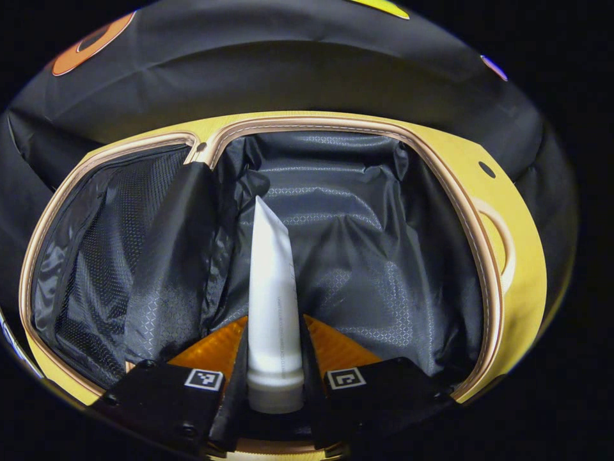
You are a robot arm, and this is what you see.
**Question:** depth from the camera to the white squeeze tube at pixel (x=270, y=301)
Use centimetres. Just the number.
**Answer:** 11.7

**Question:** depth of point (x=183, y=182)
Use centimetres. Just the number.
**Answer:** 12.2

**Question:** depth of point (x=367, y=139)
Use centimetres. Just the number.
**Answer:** 19.1

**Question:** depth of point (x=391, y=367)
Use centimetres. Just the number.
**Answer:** 6.2

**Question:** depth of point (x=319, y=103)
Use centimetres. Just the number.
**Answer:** 29.3

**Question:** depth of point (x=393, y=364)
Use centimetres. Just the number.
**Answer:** 6.5

